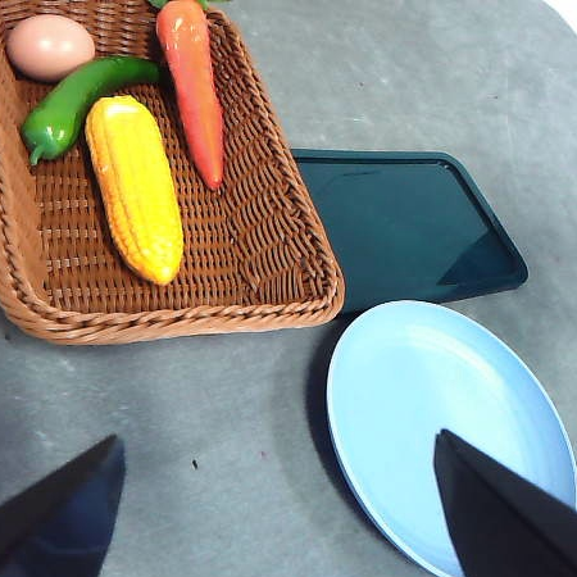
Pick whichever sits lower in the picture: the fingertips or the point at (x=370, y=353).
The fingertips are lower in the picture.

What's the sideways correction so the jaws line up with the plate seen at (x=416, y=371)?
10 centimeters to the right or so.

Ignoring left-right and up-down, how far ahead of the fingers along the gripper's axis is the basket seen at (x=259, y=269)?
Approx. 28 centimeters.

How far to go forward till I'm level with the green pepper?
That'd be 27 centimeters.

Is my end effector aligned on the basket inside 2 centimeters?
no

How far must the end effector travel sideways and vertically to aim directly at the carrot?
The offset is 7 centimeters to the left and 11 centimeters up.

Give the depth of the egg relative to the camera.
39 centimeters or so.

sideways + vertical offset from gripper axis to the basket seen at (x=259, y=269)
The in-plane displacement from the gripper axis to the basket seen at (x=259, y=269) amounts to 2 centimeters to the left and 4 centimeters down.

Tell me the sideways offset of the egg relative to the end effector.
Looks like 16 centimeters to the left.

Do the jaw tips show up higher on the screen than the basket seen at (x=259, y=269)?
No.

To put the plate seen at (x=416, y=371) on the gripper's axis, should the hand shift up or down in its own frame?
For pointing at the plate seen at (x=416, y=371), the required vertical shift in the gripper's frame is down.

